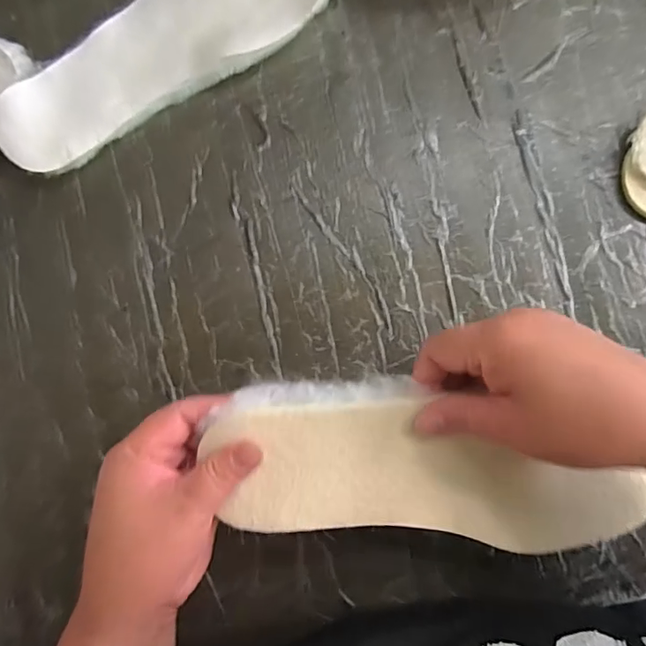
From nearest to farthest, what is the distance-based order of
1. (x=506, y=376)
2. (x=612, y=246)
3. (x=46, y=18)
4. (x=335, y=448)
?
1. (x=506, y=376)
2. (x=335, y=448)
3. (x=612, y=246)
4. (x=46, y=18)

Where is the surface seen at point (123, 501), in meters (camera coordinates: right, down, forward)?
(-0.102, 0.091, 0.249)

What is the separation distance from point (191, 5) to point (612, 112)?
30.7 centimetres

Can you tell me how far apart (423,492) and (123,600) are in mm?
161

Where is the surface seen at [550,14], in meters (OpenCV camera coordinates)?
(0.160, -0.218, 0.358)

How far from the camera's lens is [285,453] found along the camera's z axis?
0.27 meters

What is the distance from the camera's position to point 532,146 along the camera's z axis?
35.2 cm

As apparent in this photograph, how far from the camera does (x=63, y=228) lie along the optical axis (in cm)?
36.7

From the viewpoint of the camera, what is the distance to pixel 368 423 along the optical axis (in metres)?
0.27

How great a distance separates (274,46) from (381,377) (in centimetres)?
25.0

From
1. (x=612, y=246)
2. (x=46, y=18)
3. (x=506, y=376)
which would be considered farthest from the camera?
(x=46, y=18)

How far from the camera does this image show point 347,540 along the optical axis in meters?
0.33

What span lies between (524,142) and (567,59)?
0.07m

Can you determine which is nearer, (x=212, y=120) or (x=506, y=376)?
(x=506, y=376)

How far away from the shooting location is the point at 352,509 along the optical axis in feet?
0.88

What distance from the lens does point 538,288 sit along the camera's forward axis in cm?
34.2

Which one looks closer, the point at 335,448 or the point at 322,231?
the point at 335,448

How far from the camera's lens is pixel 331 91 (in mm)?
364

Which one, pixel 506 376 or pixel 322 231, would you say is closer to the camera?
pixel 506 376

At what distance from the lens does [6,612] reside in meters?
0.34

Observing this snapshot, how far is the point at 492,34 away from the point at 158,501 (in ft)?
1.24

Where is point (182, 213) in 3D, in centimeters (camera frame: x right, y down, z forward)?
(-10.4, -8.1, 36.4)

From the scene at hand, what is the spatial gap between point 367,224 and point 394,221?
1.9 centimetres
